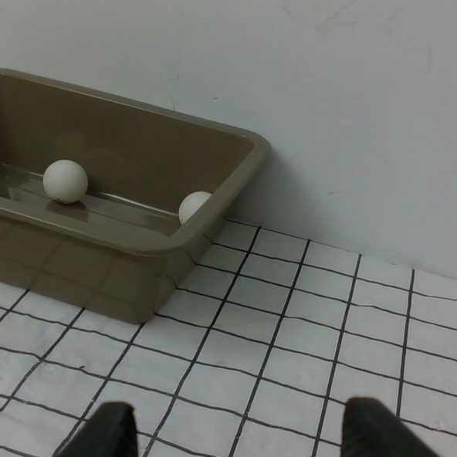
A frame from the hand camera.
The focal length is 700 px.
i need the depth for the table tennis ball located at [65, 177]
around 60.0 cm
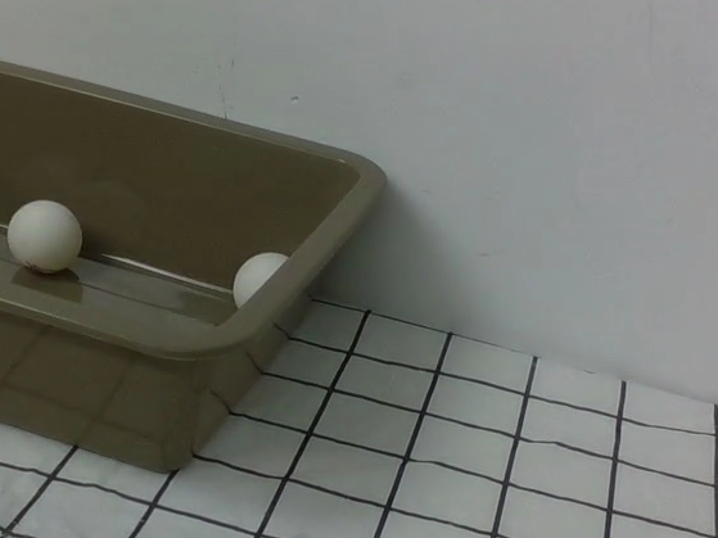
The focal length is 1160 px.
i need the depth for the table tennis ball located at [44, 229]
around 64.2 cm
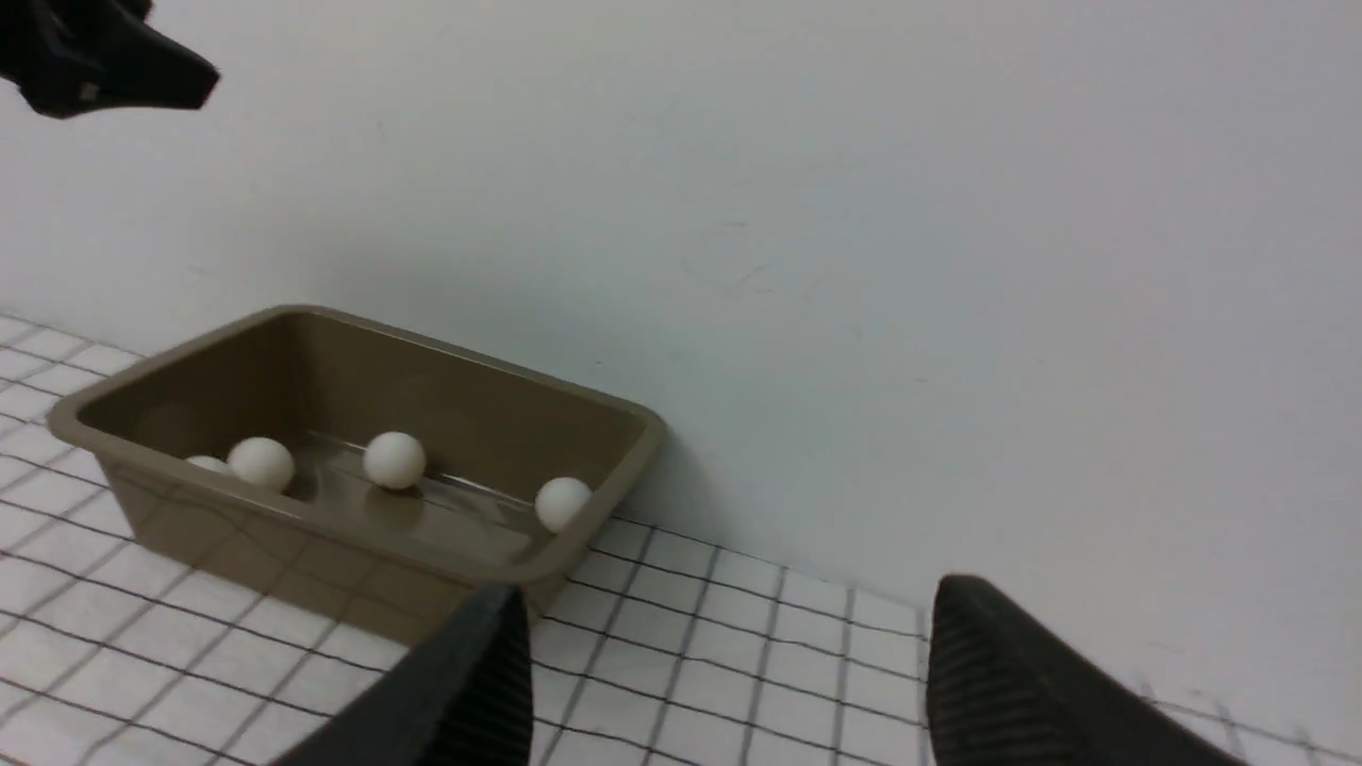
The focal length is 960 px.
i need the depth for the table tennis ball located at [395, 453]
around 67.0 cm
